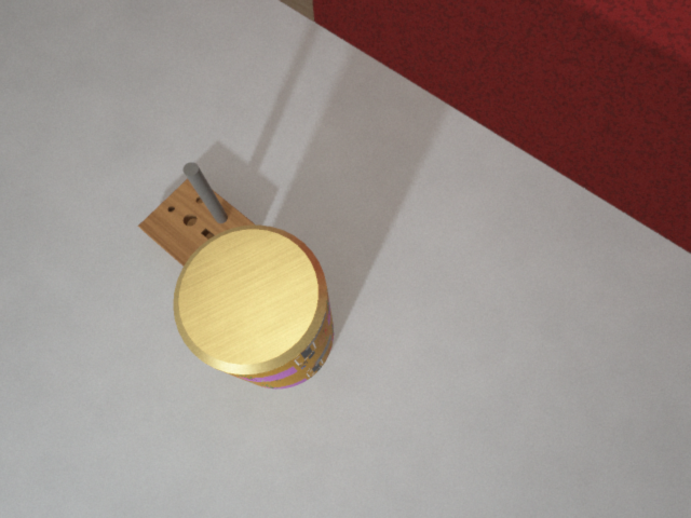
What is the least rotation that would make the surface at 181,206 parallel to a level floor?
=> 0°
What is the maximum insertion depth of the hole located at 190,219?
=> 0.008 meters
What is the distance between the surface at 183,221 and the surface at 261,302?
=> 0.145 meters
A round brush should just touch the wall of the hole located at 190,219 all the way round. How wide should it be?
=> 0.010 meters
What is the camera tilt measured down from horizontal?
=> 71°
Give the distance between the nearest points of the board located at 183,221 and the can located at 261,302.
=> 0.026 meters
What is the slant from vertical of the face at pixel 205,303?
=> 90°
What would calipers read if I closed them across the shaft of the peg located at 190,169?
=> 0.009 meters
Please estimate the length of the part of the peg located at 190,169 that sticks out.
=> 0.069 meters
